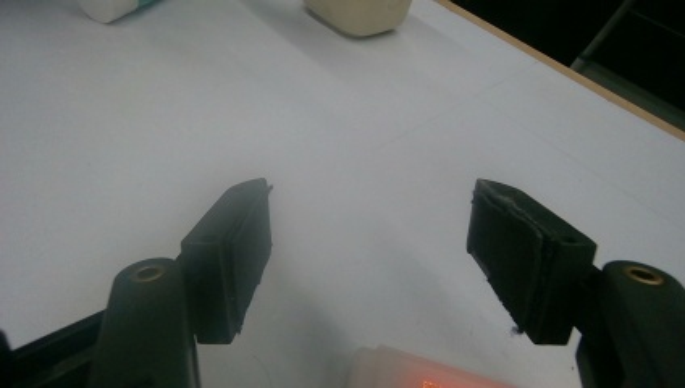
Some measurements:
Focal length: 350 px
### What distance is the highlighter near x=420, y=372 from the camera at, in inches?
The highlighter near x=420, y=372 sits about 4.8 inches away.

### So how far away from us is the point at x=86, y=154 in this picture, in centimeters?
Its depth is about 15.9 centimeters.

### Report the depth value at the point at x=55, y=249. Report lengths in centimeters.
Roughly 12.8 centimeters from the viewpoint.

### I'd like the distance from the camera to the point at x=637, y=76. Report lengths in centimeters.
The depth is 131.4 centimeters.

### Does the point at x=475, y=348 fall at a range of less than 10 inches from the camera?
Yes.

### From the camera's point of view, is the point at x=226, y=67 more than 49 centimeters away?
No.

